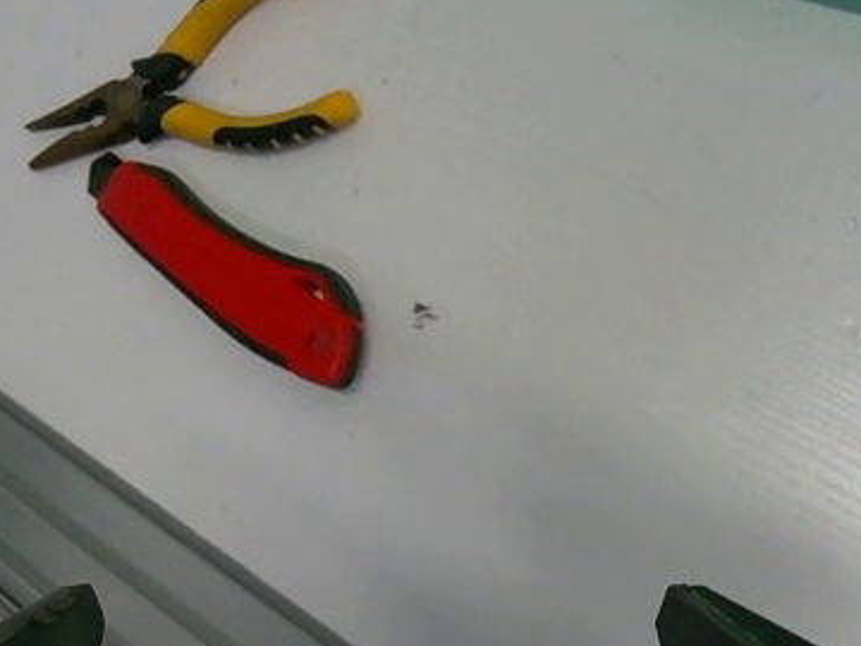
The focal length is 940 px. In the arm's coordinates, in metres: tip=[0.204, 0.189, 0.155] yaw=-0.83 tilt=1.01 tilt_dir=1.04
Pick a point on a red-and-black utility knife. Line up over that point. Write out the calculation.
Red-and-black utility knife: at (285, 307)
Going straight down, the gripper lands at: (605, 578)
Offset right in the image ~ -0.104 m
Offset up in the image ~ 0.095 m
Image right, in the arm's axes = (cos(yaw), sin(yaw)) = (cos(-0.83), sin(-0.83)) = (0.675, -0.738)
Image up, in the arm's axes = (-sin(yaw), cos(yaw)) = (0.738, 0.675)
Move = offset right * image right + offset up * image up = -0.104 * (0.675, -0.738) + 0.095 * (0.738, 0.675) = (0.000, 0.141) m
New position = tip + move = (0.204, 0.189) + (0.000, 0.141) = (0.204, 0.330) m
Length of the move = sqrt(0.000**2 + 0.141**2) = 0.141 m
Lined up before moving (within 0.02 m)? 0.141 >= 0.02, so no
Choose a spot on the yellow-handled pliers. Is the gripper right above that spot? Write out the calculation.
Yellow-handled pliers: at (135, 106)
Going straight down, the gripper lands at: (605, 578)
Offset right in the image ~ -0.178 m
Offset up in the image ~ 0.189 m
Image right, in the arm's axes = (cos(yaw), sin(yaw)) = (cos(-0.83), sin(-0.83)) = (0.675, -0.738)
Image up, in the arm's axes = (-sin(yaw), cos(yaw)) = (0.738, 0.675)
Move = offset right * image right + offset up * image up = -0.178 * (0.675, -0.738) + 0.189 * (0.738, 0.675) = (0.019, 0.259) m
New position = tip + move = (0.204, 0.189) + (0.019, 0.259) = (0.223, 0.448) m
Length of the move = sqrt(0.019**2 + 0.259**2) = 0.260 m
Lined up (within 0.02 m)? 0.260 >= 0.02, so no
